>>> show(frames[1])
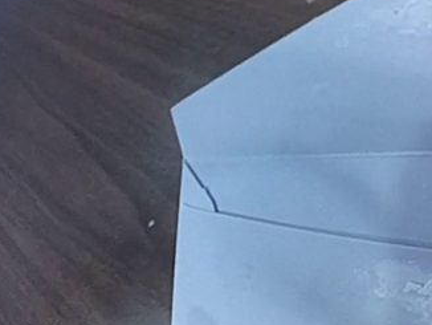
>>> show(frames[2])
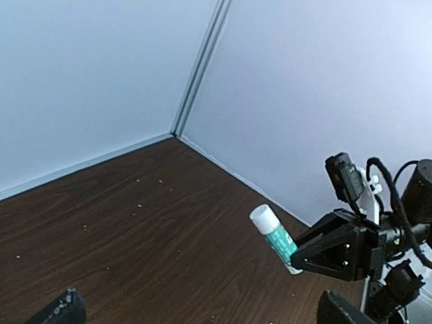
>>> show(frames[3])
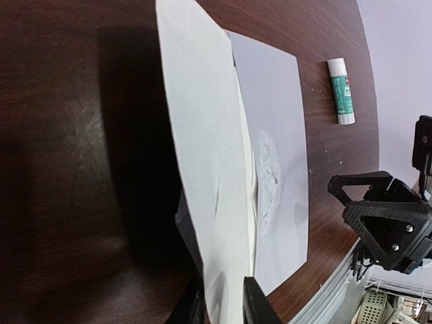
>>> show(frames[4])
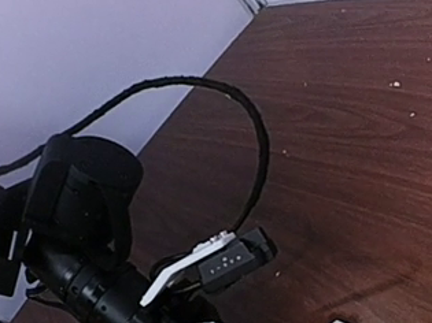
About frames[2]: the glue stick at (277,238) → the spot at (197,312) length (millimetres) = 245
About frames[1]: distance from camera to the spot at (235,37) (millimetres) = 149
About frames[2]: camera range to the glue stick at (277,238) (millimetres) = 307
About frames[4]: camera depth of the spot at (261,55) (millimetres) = 682
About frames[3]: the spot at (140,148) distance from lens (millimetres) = 107
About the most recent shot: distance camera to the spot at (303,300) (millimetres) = 361
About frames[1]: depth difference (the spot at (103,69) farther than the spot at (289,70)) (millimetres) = 52
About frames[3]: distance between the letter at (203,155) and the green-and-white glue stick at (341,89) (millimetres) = 236
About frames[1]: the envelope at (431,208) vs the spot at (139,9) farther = spot at (139,9)
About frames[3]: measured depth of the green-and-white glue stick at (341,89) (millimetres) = 256
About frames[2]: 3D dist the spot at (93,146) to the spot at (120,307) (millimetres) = 407
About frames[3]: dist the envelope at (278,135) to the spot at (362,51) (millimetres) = 468
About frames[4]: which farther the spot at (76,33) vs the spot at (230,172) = spot at (76,33)
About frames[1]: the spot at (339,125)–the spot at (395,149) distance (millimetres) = 18
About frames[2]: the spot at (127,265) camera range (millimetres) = 482
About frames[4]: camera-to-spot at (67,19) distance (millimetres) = 662
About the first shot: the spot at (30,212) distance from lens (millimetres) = 199
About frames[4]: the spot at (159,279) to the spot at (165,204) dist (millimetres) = 275
